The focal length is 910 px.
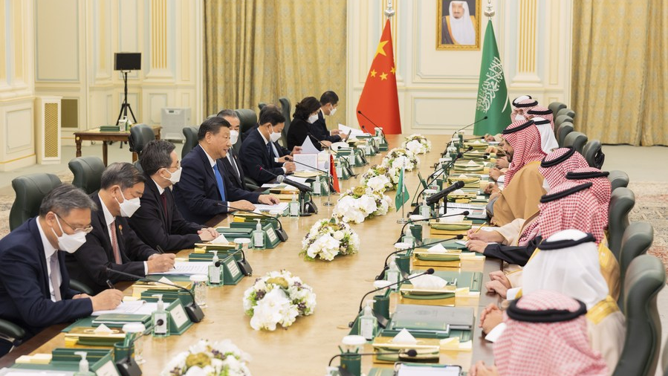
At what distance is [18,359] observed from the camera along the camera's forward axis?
9.69 ft

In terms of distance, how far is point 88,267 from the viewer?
4.01 meters

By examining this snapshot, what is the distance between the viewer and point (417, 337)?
3150 millimetres

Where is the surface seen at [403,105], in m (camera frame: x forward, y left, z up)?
(13.45, -1.03, 1.23)

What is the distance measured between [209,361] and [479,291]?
1558 mm

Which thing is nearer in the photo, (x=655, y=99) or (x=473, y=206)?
(x=473, y=206)

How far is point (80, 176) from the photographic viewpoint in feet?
16.1

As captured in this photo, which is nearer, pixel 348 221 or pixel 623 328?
pixel 623 328

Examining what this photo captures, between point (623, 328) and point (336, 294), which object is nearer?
point (623, 328)

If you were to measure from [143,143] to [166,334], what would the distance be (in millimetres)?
3731

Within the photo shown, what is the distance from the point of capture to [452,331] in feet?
10.7

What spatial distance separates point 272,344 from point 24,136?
30.4 ft

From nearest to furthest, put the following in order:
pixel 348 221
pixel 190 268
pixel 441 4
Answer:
1. pixel 190 268
2. pixel 348 221
3. pixel 441 4

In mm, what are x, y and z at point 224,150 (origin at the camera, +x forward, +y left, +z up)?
(5891, 712, 243)

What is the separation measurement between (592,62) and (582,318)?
12311 mm

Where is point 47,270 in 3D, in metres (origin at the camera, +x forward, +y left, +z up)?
(3.57, 1.13, -0.32)

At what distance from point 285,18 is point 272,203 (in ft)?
28.3

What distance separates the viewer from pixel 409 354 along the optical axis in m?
2.92

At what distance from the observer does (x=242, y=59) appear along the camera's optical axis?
14.2m

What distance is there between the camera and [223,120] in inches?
231

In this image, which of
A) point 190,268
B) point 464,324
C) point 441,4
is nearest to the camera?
point 464,324

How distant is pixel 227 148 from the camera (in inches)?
233

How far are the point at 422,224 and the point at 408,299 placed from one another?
1.66 meters
